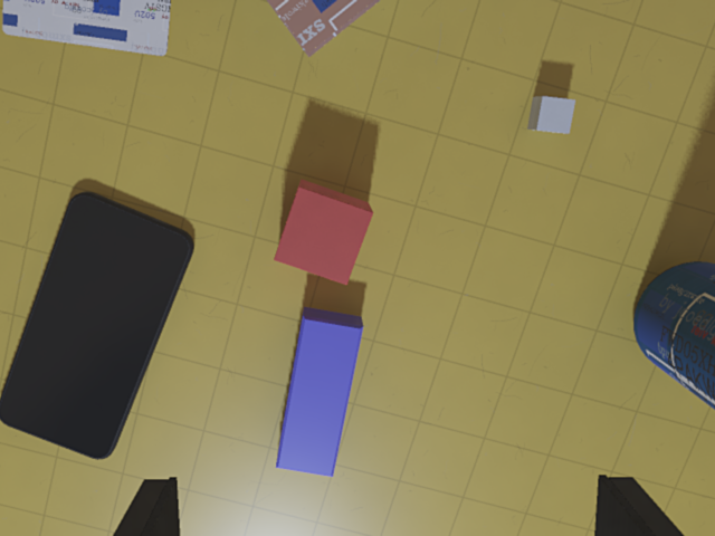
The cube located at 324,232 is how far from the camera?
13.6 inches

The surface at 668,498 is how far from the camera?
17.0 inches

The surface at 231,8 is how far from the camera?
14.0 inches

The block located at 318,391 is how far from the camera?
15.1 inches

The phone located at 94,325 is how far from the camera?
15.0 inches

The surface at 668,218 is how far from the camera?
15.4 inches

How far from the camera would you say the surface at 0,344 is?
15.3 inches

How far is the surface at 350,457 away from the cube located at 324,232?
5.9 inches

